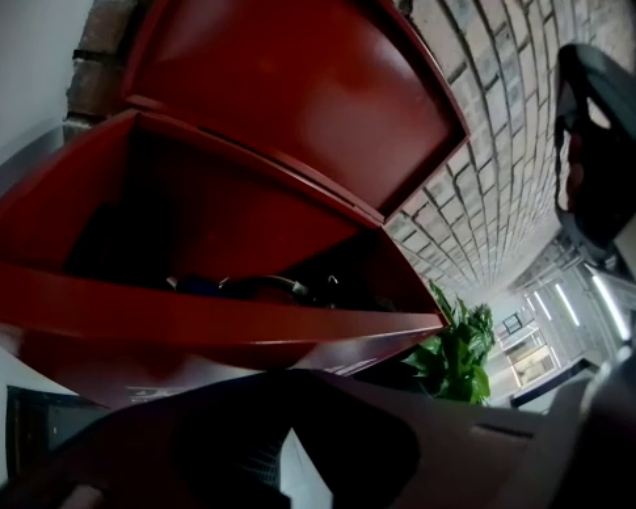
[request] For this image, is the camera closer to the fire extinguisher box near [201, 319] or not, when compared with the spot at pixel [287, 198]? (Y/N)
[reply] Y
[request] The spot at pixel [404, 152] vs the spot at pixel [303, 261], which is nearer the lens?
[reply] The spot at pixel [404, 152]
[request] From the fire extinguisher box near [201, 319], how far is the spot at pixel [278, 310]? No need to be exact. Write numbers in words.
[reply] Twenty-nine millimetres
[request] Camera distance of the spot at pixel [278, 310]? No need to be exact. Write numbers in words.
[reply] Seventy millimetres
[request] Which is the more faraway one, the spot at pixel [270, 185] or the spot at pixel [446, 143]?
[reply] The spot at pixel [446, 143]
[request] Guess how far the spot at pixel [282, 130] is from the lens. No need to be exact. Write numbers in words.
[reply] One hundred eighty-four millimetres
